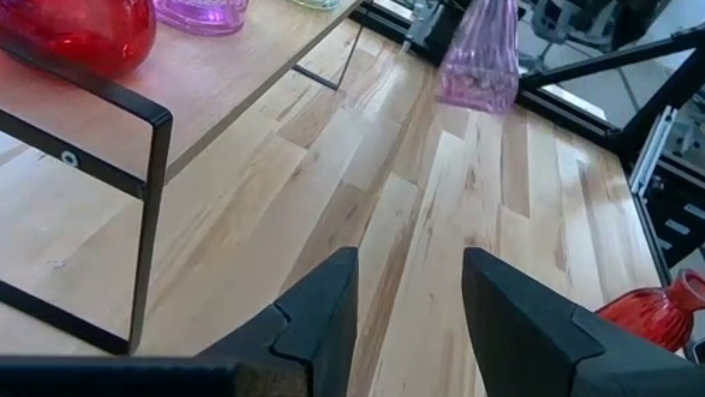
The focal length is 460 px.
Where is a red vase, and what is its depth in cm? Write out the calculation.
Pixel: (652, 311)
Opposite edges: (650, 288), (679, 347)
Apparent size = √((679 − 650)² + (347 − 288)²) = 66 px
True size ≈ 5.5 cm
Distance = focal length × true size / apparent size = 460 × 5.5 / 66 = 38.3 cm
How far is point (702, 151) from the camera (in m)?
3.314
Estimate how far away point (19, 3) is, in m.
0.198
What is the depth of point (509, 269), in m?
0.092
